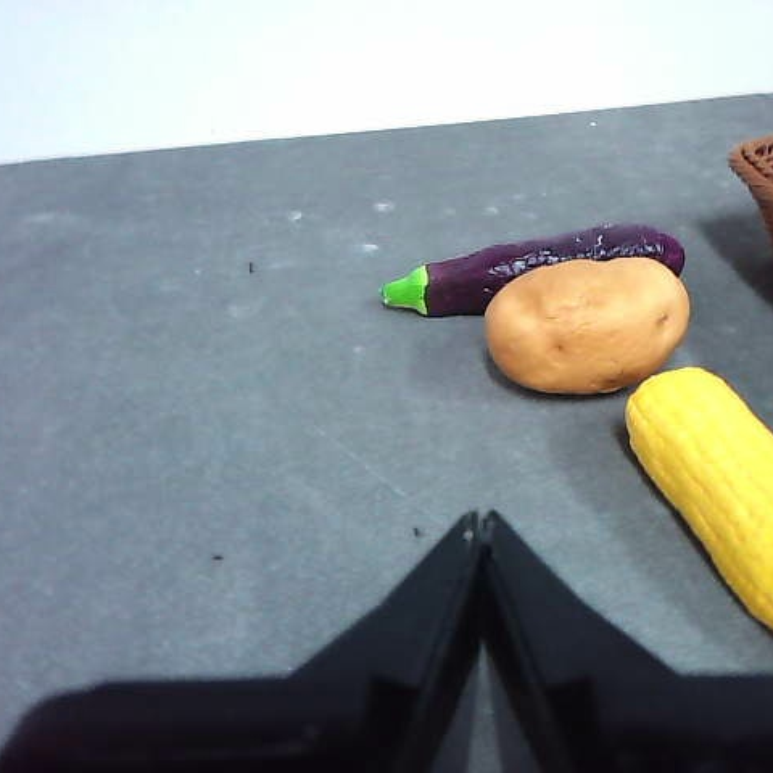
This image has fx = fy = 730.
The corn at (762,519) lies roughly 0.135 m from the fingertips.
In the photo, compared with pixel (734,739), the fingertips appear higher.
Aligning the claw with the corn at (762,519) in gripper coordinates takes 0.089 m right and 0.049 m down.
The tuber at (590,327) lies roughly 0.192 m from the fingertips.
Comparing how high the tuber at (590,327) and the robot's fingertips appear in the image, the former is higher.
